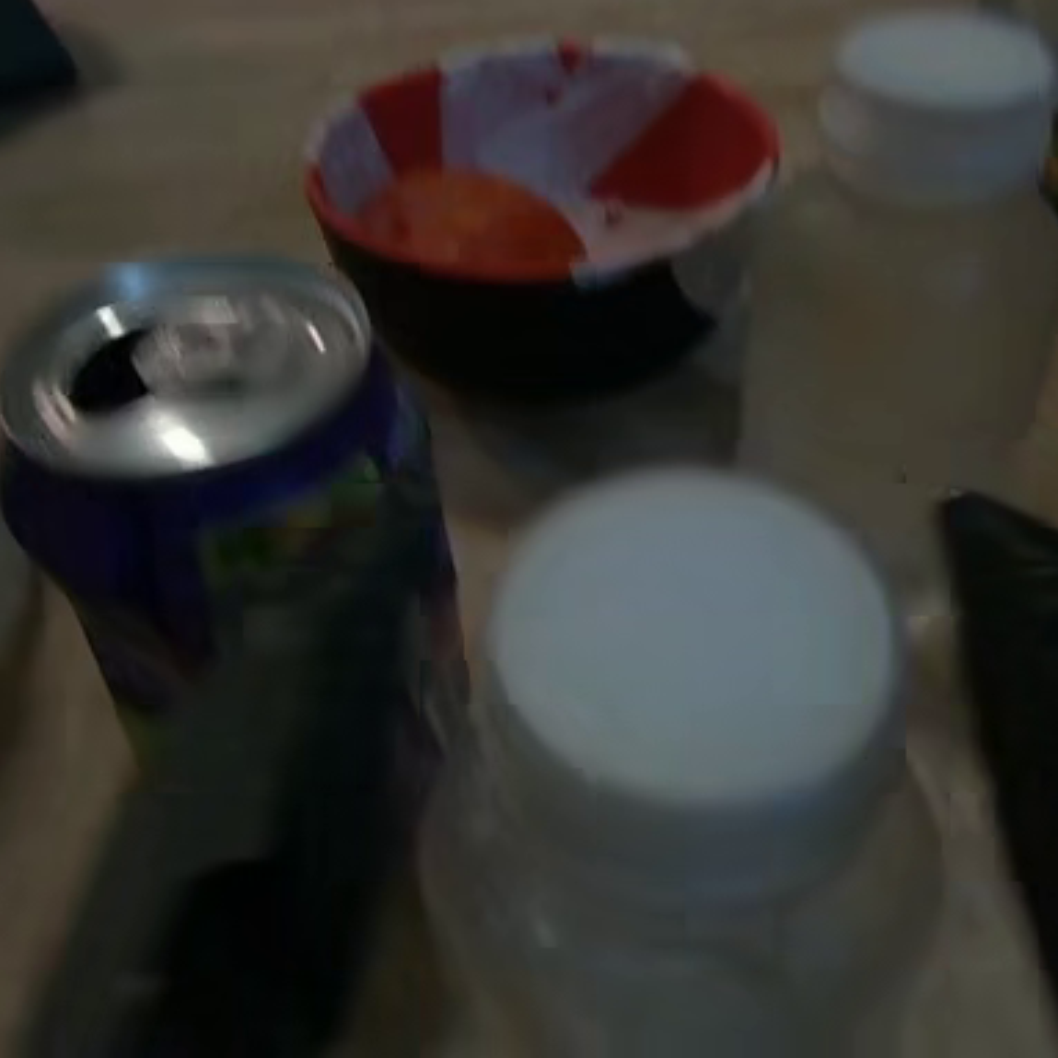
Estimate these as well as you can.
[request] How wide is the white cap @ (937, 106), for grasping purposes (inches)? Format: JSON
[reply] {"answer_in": 1.5}
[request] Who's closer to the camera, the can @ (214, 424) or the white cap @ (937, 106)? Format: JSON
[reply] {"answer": "can"}
